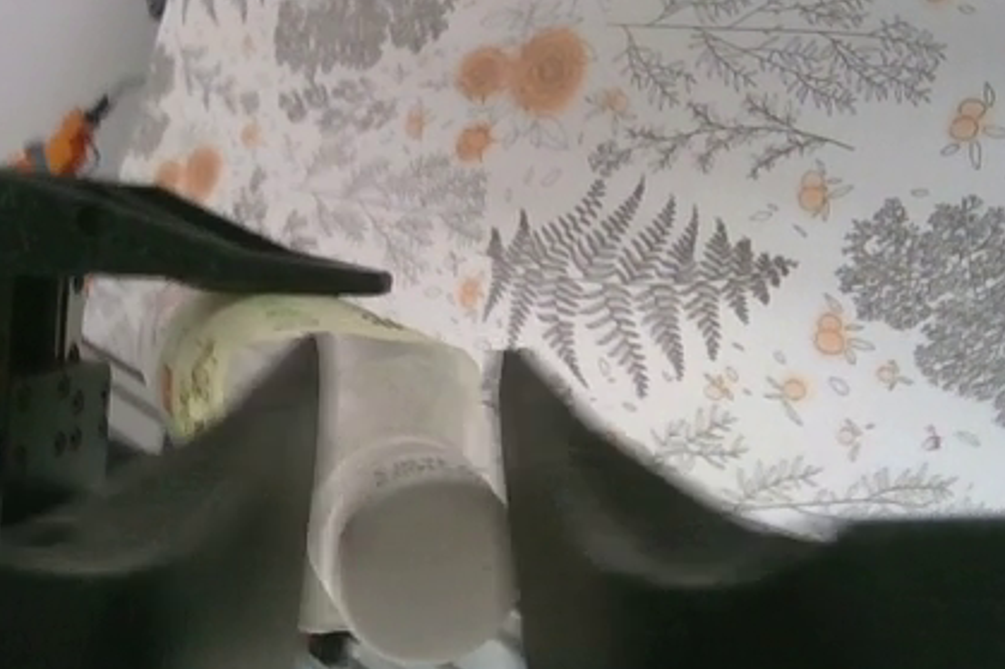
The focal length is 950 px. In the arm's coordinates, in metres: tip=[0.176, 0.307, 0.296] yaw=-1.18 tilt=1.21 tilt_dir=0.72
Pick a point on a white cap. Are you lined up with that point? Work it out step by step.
White cap: at (416, 545)
Where the gripper would land if lowered vertically: (900, 416)
Error right in the image: about 0.006 m, ignoring height (the point only appears left of the landing spot because of the viewpoint)
Error up in the image: about -0.027 m
Image right, in the arm's axes = (cos(yaw), sin(yaw)) = (cos(-1.18), sin(-1.18)) = (0.381, -0.925)
Image up, in the arm's axes = (-sin(yaw), cos(yaw)) = (0.925, 0.381)
Move = error right * image right + error up * image up = 0.006 * (0.381, -0.925) + (-0.027) * (0.925, 0.381) = (-0.023, -0.016) m
New position = tip + move = (0.176, 0.307) + (-0.023, -0.016) = (0.153, 0.291) m
Distance to move = sqrt((-0.023)^2 + (-0.016)^2) = 0.028 m
Lined up (within 0.02 m)? 0.028 >= 0.02, so no
